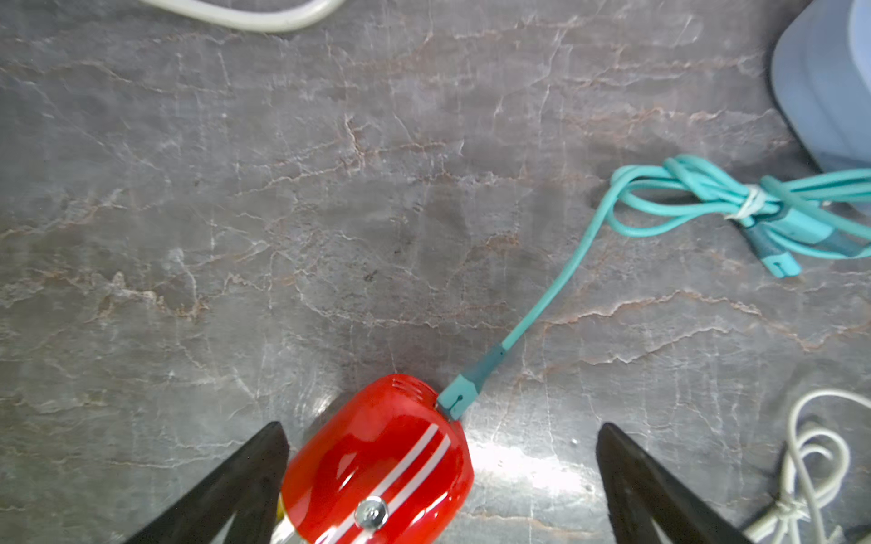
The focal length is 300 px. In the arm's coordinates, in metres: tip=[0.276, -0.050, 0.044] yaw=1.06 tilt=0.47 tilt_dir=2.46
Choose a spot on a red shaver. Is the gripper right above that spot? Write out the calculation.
Red shaver: pixel (377, 470)
Going straight down, the gripper lands at: (441, 431)
Offset right in the image ~ -0.020 m
Offset up in the image ~ -0.009 m
Image right, in the arm's axes = (cos(yaw), sin(yaw)) = (cos(1.06), sin(1.06)) = (0.489, 0.872)
Image up, in the arm's axes = (-sin(yaw), cos(yaw)) = (-0.872, 0.489)
Move = offset right * image right + offset up * image up = -0.020 * (0.489, 0.872) + (-0.009) * (-0.872, 0.489) = (-0.002, -0.022) m
New position = tip + move = (0.276, -0.050) + (-0.002, -0.022) = (0.274, -0.072) m
Distance to move = sqrt((-0.002)**2 + (-0.022)**2) = 0.022 m
Lined up (within 0.02 m)? 0.022 >= 0.02, so no
